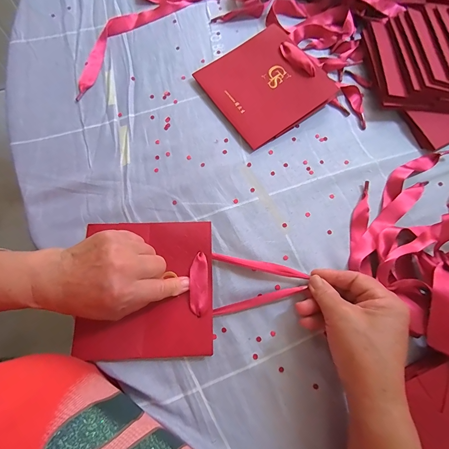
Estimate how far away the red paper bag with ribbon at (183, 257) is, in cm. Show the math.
Edges: (73, 354), (308, 277)
Actual size ≈ 26.1 cm
Size in pixels = √((308 - 73)² + (354 - 277)²) = 247 px
Focal length ≈ 270 px
Depth = focal length × actual size / size in pixels = 270 × 26.1 / 247 = 28.5 cm
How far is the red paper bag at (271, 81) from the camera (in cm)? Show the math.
Edges: (235, 129), (322, 69)
Actual size ≈ 14.1 cm
Size in pixels = √((322 - 235)² + (129 - 69)²) = 106 px
Depth = focal length × actual size / size in pixels = 270 × 14.1 / 106 = 35.9 cm
